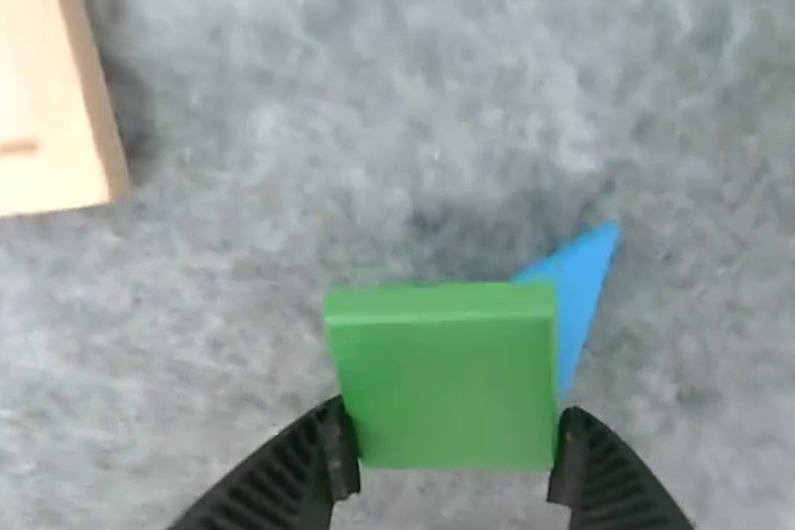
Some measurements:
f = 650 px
If a pointer moved straight across the picture from left to right, would it pass the light blue triangle before the green square? -> no
Would the green square have a smaller row number than the light blue triangle in an image array where row 0 is the top? -> no
If the robot grabbed at the view's centre and missed the light blue triangle, on which side of the light blue triangle did that attempt land, left or right? -> left
If a horizontal line swept up the image from its bottom edge, which would it touch first, the green square or the light blue triangle? -> the green square
